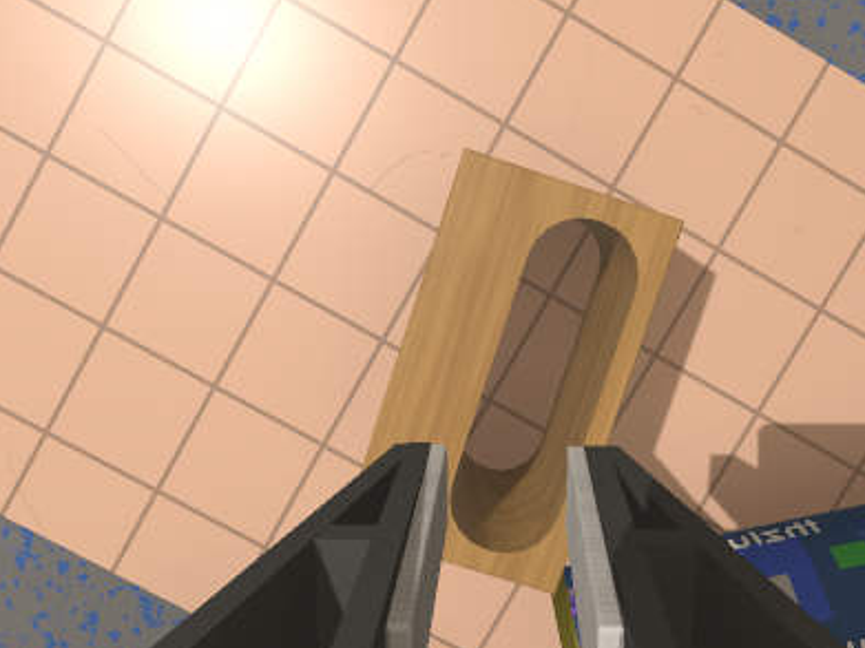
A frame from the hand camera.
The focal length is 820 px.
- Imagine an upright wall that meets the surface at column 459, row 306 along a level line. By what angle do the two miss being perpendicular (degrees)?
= 0
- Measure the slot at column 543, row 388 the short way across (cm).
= 3
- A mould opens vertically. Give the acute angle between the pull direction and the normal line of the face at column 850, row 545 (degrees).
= 64
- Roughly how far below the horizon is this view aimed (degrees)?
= 81
